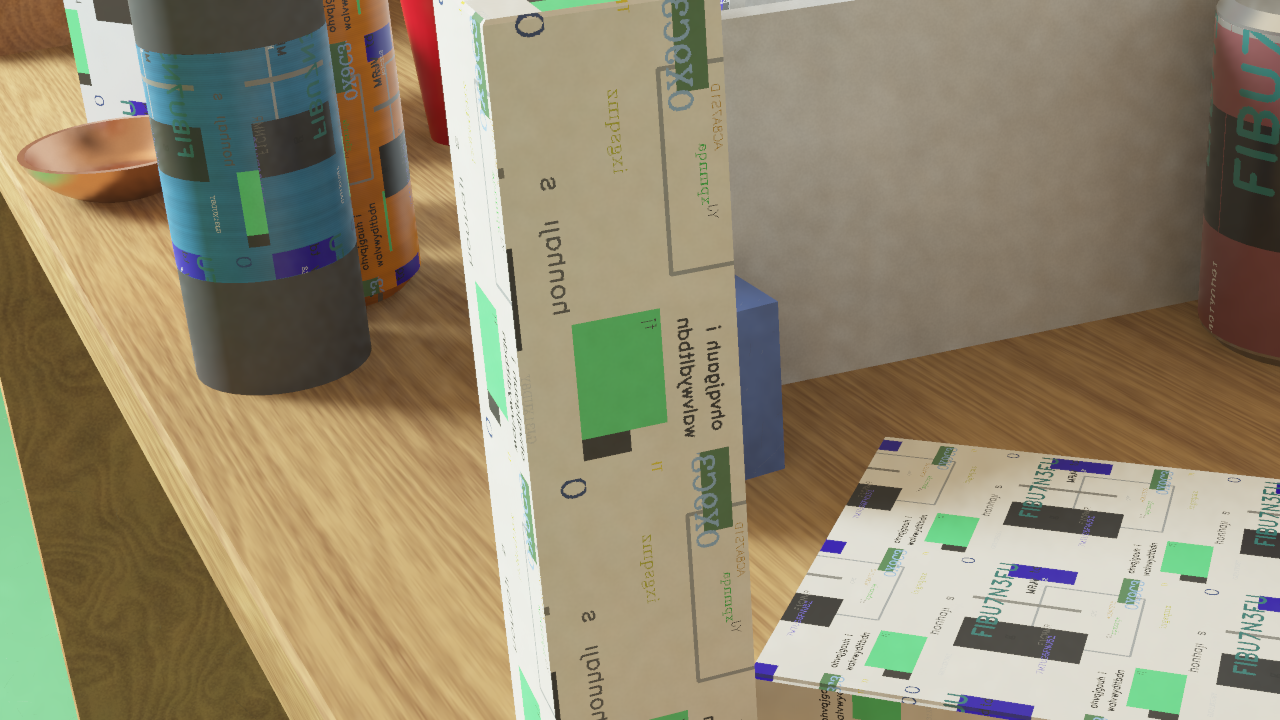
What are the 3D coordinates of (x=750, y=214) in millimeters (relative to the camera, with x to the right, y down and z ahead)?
(34, -44, 557)

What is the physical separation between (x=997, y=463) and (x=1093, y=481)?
27mm

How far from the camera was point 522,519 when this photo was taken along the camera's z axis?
350 millimetres

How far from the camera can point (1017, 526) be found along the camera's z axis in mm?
464

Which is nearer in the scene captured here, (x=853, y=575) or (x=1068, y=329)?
(x=853, y=575)

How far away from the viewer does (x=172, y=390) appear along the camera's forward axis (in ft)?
2.01

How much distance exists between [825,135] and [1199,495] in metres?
0.16

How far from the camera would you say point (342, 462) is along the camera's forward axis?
554 mm

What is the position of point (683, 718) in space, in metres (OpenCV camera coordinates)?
(0.009, 0.072, 0.367)

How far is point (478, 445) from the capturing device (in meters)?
0.56

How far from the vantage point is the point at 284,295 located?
591mm

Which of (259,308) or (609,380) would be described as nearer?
(609,380)

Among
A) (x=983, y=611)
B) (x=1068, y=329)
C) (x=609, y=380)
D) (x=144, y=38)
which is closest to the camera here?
(x=609, y=380)

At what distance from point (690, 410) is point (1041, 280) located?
0.947 feet

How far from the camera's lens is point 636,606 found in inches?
13.90

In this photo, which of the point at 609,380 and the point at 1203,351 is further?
the point at 1203,351

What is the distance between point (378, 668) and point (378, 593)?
0.118 ft

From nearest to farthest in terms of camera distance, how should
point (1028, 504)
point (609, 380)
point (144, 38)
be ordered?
point (609, 380)
point (1028, 504)
point (144, 38)

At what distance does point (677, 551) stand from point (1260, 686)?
0.453 ft

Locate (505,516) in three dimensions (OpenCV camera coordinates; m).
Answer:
(-0.027, 0.031, 0.367)

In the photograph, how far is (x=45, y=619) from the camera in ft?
6.32

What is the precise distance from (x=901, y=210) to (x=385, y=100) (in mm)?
193

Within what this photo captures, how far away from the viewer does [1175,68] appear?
586 millimetres
